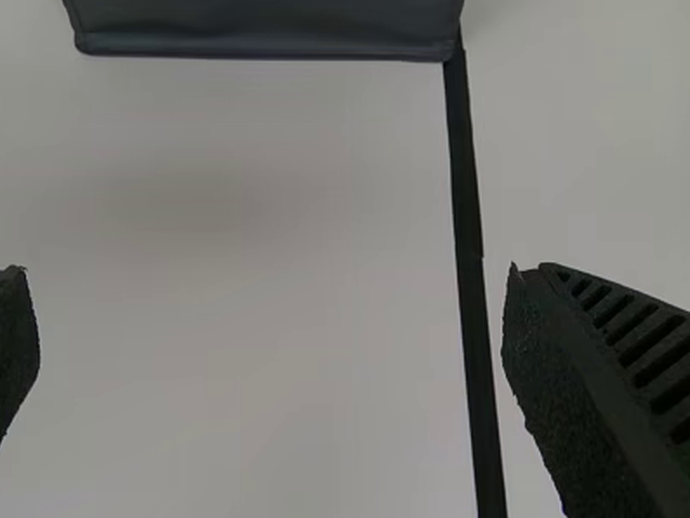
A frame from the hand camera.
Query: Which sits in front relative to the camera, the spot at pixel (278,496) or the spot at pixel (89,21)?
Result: the spot at pixel (278,496)
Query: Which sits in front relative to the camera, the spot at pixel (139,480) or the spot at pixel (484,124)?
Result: the spot at pixel (139,480)
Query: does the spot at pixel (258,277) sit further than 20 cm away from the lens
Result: yes
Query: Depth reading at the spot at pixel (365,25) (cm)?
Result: 50.5 cm
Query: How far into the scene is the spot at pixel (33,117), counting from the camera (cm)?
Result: 50.0 cm
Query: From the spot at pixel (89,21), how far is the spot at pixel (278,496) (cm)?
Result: 36.3 cm
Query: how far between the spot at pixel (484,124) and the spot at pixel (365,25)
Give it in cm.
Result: 11.5 cm
